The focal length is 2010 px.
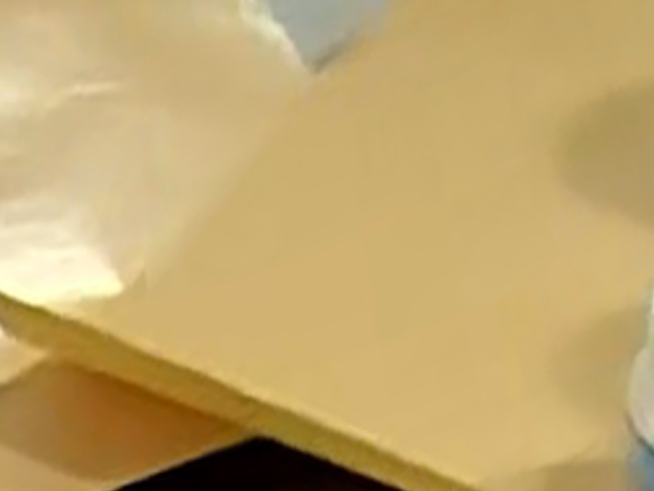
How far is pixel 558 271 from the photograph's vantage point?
768 mm

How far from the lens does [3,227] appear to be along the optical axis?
2.151ft

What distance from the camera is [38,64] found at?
727 mm

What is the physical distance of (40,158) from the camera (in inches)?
25.89

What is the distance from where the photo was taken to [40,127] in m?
0.658

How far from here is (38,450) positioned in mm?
604

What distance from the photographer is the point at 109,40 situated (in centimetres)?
73.9

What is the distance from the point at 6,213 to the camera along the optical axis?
653mm
